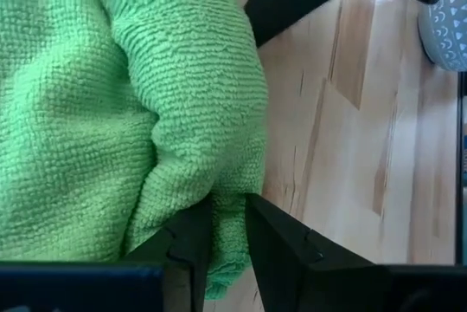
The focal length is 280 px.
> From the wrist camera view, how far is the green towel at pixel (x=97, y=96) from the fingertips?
The green towel at pixel (x=97, y=96) is 6.4 centimeters away.
